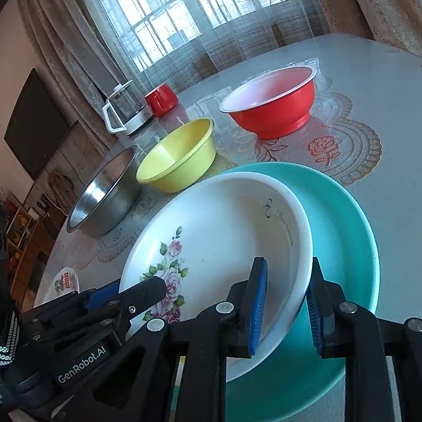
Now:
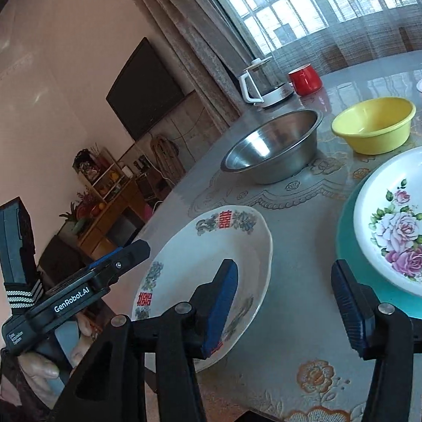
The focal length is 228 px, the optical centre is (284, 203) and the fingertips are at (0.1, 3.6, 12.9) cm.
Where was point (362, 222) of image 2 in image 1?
[127, 286]
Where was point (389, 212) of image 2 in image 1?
[160, 268]
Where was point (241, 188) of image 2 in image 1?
[90, 239]
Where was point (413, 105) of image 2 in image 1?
[210, 127]
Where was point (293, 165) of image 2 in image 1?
[117, 211]
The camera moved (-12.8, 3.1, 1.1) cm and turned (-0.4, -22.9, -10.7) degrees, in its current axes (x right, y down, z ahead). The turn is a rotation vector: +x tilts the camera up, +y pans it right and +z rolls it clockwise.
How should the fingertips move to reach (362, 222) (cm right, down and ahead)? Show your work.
Same point in image 1: (127, 286)
Lens distortion: too large to triangulate
Depth ≈ 16.2 cm
Right of the camera ≈ 5.8 cm
Down from the camera ≈ 1.5 cm
From the fingertips = (right, down, depth) - fingertips = (5.8, 1.5, 16.2) - (0.1, 3.6, 12.9) = (5.7, -2.1, 3.3) cm
Between the fingers? no
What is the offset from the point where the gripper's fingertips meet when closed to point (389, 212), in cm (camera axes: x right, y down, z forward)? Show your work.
Same point in image 1: (160, 268)
Lens distortion: too large to triangulate
Depth ≈ 18.1 cm
Right of the camera ≈ 9.0 cm
Down from the camera ≈ 0.8 cm
From the fingertips = (right, down, depth) - fingertips = (9.0, 0.8, 18.1) - (0.1, 3.6, 12.9) = (8.9, -2.8, 5.2) cm
Between the fingers? no
